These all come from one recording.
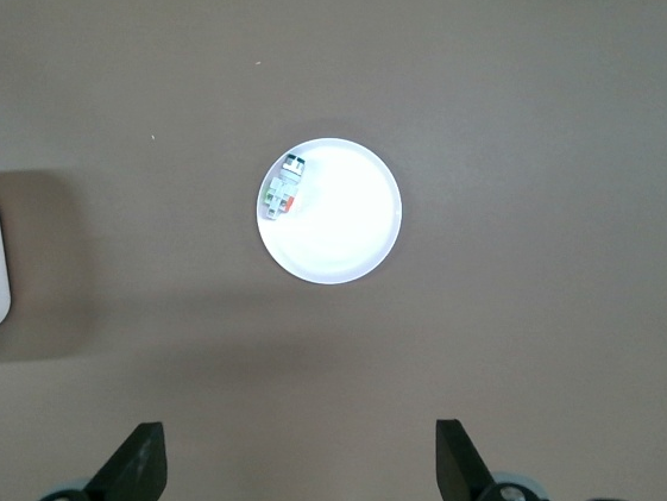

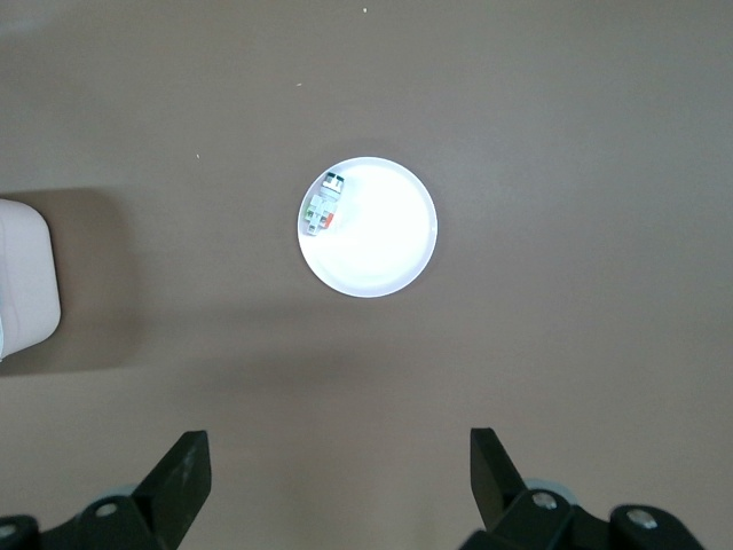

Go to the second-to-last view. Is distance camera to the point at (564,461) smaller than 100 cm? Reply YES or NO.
YES

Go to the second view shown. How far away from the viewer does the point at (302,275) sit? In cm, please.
about 60.9 cm

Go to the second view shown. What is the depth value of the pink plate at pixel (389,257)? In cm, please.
about 60.0 cm

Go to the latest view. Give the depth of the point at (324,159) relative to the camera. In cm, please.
about 59.4 cm

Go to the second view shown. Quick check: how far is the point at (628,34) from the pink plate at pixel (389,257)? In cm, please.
about 42.1 cm

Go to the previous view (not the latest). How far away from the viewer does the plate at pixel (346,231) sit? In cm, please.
about 60.0 cm

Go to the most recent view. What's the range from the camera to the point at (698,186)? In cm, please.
about 58.2 cm

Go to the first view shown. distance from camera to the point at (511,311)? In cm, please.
about 60.4 cm

